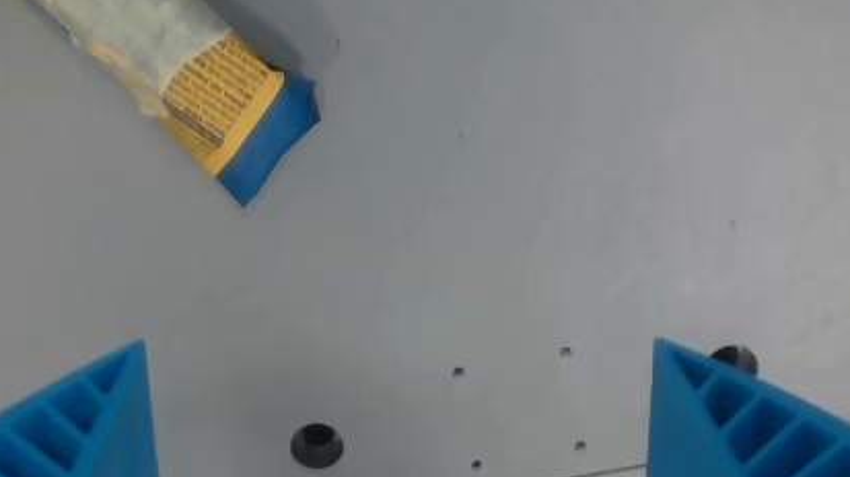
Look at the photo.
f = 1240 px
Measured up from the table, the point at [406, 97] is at 0.0 inches.
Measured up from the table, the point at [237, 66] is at 1.1 inches.
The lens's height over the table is 14.6 inches.
